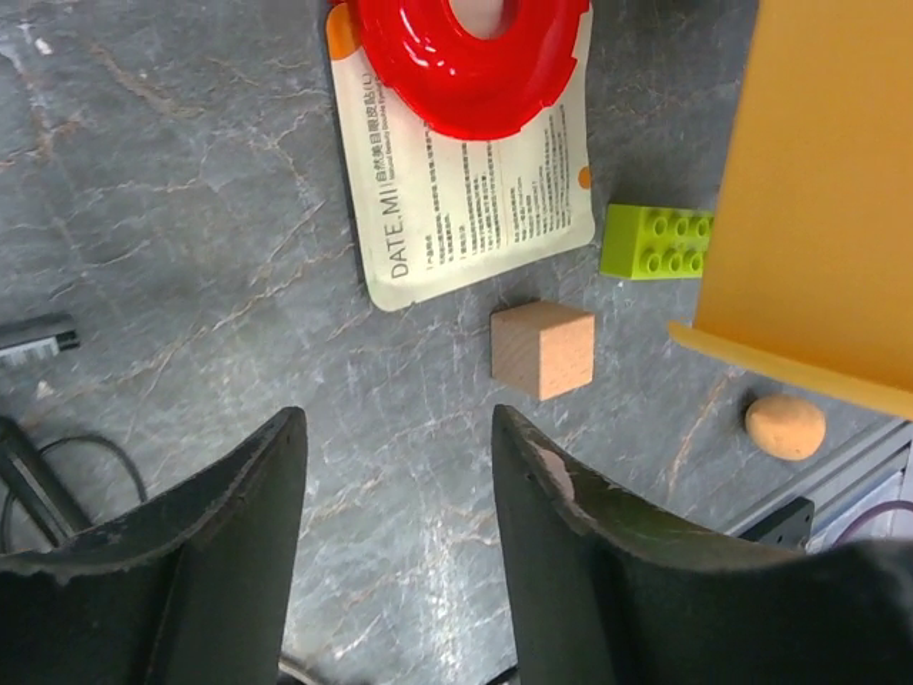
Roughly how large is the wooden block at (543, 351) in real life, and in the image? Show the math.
Actual span ≈ 4.0 cm
Endpoints: (492, 351), (594, 351)
Span in the image = 594 − 492 = 102 px
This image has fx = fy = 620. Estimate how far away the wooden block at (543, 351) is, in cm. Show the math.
Distance = focal length × actual span ÷ span in the image = 620 × 4.0 ÷ 102 = 24.3 cm
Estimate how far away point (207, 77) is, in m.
0.174
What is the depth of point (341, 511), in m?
0.238
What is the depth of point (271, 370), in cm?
20.7
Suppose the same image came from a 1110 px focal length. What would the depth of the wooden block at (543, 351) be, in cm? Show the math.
Distance = focal length × actual span ÷ span in the image = 1110 × 4.0 ÷ 102 = 43.5 cm
